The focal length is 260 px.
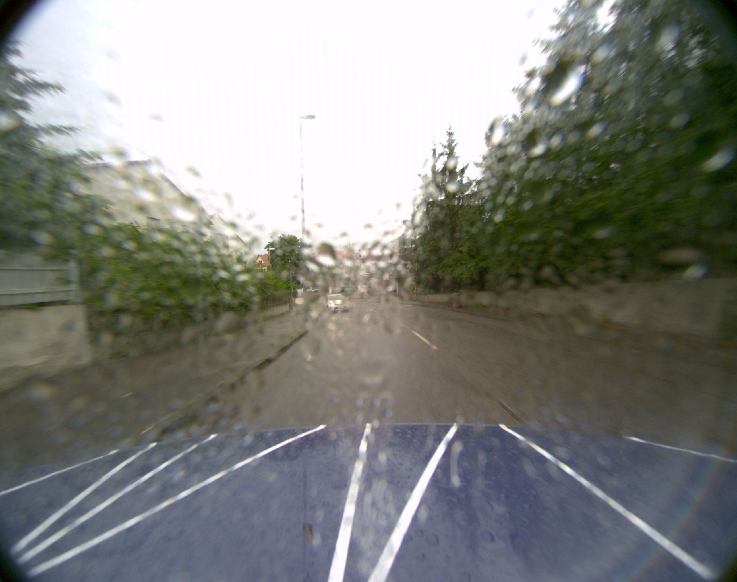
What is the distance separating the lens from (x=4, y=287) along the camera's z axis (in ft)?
13.1

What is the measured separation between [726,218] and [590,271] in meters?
3.39

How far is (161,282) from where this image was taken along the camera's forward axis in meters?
7.80

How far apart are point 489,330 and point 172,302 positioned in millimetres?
10245

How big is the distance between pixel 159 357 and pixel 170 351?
69 cm

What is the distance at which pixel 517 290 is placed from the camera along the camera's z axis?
13.2 metres

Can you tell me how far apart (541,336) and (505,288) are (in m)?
7.46

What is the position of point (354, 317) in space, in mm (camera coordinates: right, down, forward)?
(-954, 1516, 16601)

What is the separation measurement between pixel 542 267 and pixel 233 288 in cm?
1263

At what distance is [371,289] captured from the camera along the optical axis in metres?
53.6

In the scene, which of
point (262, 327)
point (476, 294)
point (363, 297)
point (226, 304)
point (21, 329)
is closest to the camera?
point (21, 329)

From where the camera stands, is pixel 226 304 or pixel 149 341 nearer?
pixel 149 341

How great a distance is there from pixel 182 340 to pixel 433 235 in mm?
18519

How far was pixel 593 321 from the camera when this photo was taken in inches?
341

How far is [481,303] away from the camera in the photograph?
16.1 metres

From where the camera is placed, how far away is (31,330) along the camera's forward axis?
428 cm

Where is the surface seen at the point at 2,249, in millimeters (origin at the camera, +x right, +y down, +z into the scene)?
(-6179, -736, 4347)

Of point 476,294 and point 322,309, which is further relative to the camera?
point 322,309

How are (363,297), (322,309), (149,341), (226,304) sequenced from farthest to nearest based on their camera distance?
(363,297)
(322,309)
(226,304)
(149,341)

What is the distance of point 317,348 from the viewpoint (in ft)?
25.7

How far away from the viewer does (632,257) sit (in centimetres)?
748

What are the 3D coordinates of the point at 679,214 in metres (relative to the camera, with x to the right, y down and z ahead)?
(5.35, -1.37, 4.47)

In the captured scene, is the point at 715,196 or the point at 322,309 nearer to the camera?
the point at 715,196
